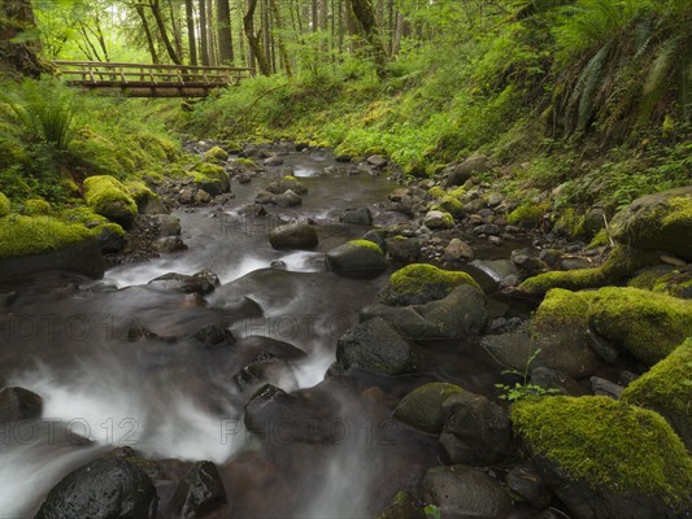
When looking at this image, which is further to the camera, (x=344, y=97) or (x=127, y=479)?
(x=344, y=97)

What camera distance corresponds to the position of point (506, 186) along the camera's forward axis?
26.4ft

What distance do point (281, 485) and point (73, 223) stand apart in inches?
195

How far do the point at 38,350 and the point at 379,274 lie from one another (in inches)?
157

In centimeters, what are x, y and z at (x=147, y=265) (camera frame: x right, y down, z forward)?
(-289, 8, 650)

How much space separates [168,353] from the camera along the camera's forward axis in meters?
4.52

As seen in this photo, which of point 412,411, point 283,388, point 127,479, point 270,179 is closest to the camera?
point 127,479

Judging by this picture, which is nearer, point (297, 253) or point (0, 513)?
point (0, 513)

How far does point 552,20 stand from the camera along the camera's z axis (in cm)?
878

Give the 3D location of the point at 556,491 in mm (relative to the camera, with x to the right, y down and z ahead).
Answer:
(1202, 1324, 2545)

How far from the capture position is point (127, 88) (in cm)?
1899

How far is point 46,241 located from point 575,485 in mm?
6115

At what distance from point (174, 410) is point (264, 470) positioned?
1166mm

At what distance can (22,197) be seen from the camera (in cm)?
623

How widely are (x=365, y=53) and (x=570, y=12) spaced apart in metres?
12.9

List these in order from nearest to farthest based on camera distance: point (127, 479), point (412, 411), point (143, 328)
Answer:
point (127, 479), point (412, 411), point (143, 328)

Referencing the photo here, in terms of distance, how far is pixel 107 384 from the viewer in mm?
4088

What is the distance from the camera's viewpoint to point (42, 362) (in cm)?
422

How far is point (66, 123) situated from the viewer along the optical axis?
7.20m

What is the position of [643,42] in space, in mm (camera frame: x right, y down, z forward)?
(4040, -2955, 6048)

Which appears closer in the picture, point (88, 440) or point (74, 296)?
point (88, 440)

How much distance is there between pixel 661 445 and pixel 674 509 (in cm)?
30

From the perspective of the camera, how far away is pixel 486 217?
300 inches
